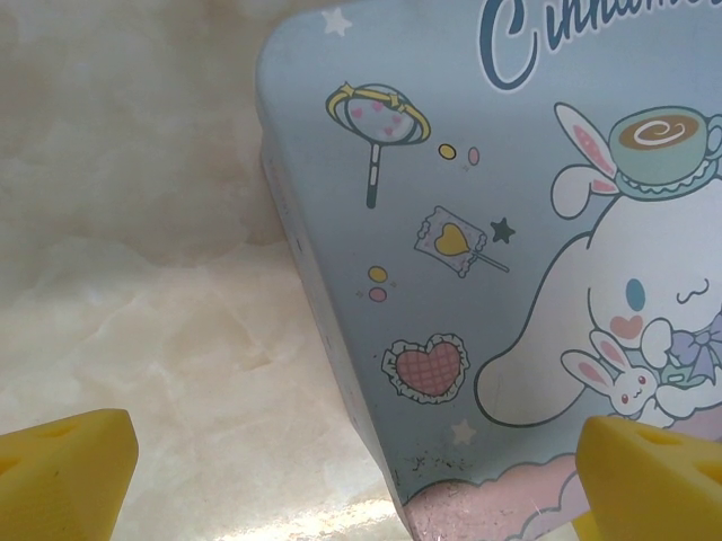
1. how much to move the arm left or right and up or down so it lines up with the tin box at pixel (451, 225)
Right by 0.8in, then up by 1.5in
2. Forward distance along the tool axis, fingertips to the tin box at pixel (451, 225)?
~0.9in
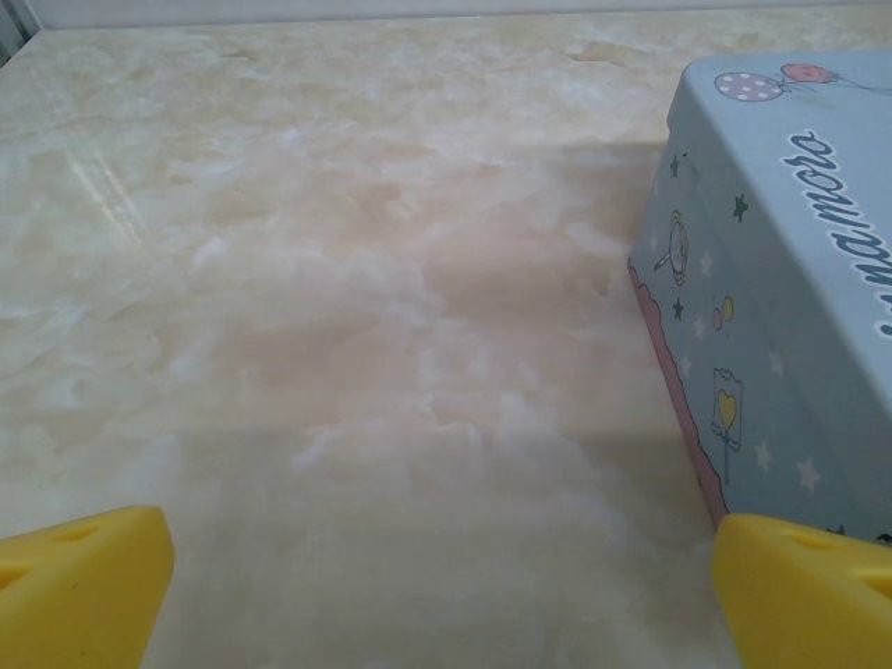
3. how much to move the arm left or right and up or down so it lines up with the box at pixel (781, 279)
Right by 2.8in, then up by 1.3in
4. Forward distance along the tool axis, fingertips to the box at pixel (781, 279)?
~1.6in
